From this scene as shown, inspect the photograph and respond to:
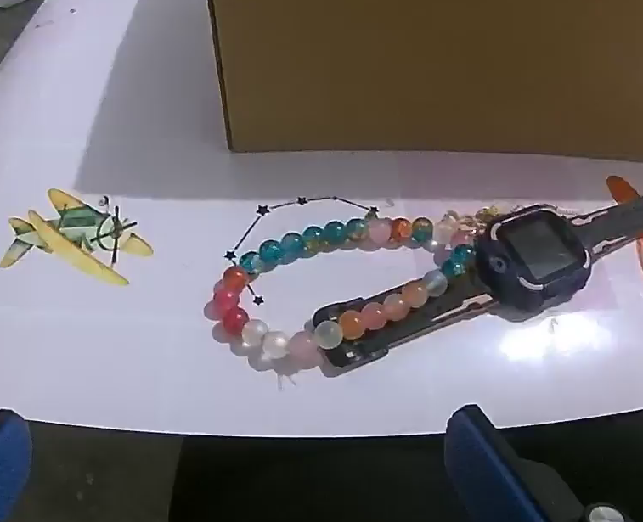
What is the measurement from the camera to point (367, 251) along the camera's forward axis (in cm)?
21.8

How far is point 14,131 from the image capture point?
251 mm

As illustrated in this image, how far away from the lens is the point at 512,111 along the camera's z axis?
0.23 m

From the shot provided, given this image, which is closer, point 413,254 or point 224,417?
point 224,417

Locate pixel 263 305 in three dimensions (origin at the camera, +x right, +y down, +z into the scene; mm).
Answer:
(-22, 17, 201)

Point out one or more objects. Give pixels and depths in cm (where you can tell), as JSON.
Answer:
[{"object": "cardboard box", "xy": [449, 45], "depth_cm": 19.9}, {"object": "watch", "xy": [534, 257], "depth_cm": 20.3}, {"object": "multicolour bead bracelet", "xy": [322, 272]}]

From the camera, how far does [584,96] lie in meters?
0.22

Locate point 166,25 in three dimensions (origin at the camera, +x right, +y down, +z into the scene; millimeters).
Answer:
(-100, -160, 314)

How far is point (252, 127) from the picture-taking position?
0.23 metres

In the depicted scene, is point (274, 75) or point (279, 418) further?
point (274, 75)

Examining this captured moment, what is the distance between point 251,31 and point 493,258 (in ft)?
0.43

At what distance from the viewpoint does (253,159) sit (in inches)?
9.64

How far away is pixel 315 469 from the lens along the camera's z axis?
17.3 cm

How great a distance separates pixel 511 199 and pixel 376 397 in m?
0.12

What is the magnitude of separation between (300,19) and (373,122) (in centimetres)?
6.5

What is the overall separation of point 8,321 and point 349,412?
142 millimetres

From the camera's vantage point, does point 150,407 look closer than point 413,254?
Yes

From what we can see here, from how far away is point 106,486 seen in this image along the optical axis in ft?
1.97
